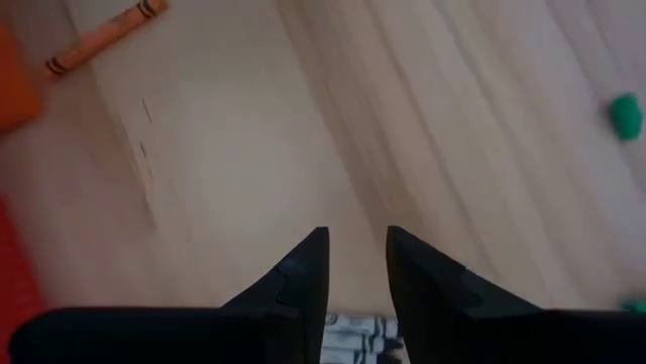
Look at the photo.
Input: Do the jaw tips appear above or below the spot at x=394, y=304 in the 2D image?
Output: above
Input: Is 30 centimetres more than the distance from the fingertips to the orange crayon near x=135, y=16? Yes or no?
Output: yes
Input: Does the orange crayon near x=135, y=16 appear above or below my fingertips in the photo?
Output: above
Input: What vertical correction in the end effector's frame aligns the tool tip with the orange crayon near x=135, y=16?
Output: 8.0 centimetres up
